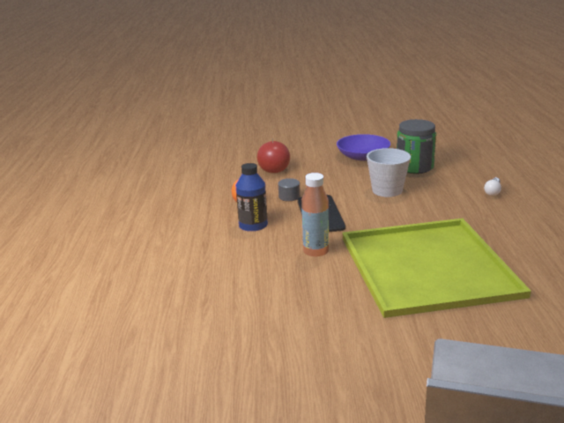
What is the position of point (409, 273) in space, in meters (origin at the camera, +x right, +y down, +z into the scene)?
(0.212, 0.104, 1.054)

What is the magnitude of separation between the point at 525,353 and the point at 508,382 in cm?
6.8

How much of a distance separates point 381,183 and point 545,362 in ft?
1.855

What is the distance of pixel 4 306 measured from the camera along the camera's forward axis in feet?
3.357

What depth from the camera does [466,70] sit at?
221.7 cm

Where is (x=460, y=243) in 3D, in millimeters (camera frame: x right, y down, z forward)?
(320, 58, 1135)

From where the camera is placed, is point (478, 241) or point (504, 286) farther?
point (478, 241)

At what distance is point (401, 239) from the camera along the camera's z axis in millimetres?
1159

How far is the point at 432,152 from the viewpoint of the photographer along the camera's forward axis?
1414mm

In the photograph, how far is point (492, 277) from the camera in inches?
40.69

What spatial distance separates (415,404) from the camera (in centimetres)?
78.8

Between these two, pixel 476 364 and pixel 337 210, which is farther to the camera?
pixel 337 210

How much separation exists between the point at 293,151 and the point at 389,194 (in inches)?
13.81

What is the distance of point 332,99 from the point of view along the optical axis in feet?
6.497

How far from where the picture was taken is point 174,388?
0.834 m

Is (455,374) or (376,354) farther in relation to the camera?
(376,354)

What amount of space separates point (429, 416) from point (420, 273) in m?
0.478
